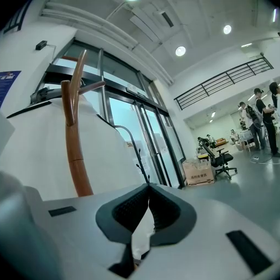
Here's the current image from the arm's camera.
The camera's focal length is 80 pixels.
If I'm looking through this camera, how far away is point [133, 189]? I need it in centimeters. about 9.2 centimeters
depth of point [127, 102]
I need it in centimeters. about 167.0 centimeters
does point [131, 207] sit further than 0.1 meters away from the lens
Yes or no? no
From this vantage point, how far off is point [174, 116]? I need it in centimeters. about 310.4 centimeters
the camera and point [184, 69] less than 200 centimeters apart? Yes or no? no
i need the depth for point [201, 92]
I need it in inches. about 123.6 inches
